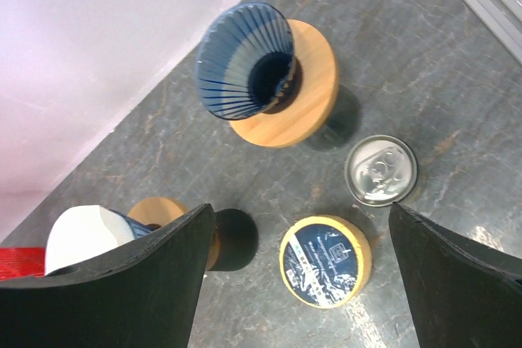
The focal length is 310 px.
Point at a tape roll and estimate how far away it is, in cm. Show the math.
Location: (325, 255)
Edges: (325, 215), (325, 308)
Apparent span = 308 − 215 = 93 px
True span ≈ 10.6 cm
Distance = focal length × true span ÷ apparent span = 310 × 10.6 ÷ 93 = 35.3 cm
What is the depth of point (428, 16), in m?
0.37
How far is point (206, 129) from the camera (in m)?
0.51
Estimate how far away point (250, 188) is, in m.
0.46
